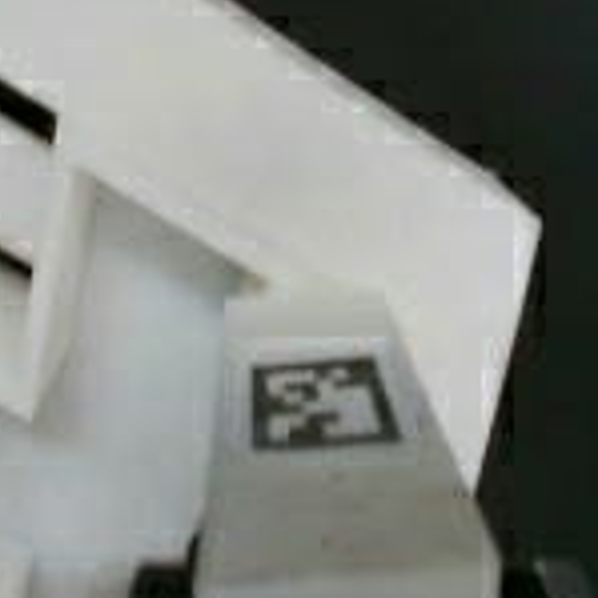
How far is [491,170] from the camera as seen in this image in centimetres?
15.4

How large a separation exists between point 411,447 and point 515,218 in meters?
0.060

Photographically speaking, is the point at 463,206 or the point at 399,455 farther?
the point at 463,206

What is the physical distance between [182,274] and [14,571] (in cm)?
6.1

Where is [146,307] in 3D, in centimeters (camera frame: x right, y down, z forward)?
(-3.8, 0.1, 15.7)

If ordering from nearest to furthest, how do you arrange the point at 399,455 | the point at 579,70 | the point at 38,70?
the point at 399,455
the point at 38,70
the point at 579,70

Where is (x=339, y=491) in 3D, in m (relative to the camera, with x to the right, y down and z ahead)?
(0.005, 0.012, 0.073)

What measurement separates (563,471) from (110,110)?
12.5cm

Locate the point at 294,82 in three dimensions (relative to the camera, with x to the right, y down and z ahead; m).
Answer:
(-0.001, -0.023, 0.121)

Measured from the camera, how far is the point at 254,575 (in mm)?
65

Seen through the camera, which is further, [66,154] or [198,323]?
[198,323]

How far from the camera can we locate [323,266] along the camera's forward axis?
127 millimetres

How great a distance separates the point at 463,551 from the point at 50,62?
0.092 metres

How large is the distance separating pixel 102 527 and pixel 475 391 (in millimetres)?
97

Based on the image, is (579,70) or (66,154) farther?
(579,70)

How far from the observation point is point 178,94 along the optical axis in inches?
4.74

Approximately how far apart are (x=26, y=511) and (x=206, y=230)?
7.6 centimetres

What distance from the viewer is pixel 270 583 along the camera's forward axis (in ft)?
0.211

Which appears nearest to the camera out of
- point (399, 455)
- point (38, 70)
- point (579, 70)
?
point (399, 455)

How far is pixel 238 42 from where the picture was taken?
0.119 meters

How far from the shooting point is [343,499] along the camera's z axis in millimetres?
72

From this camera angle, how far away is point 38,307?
12.9 centimetres

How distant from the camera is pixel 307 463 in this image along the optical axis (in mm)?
77
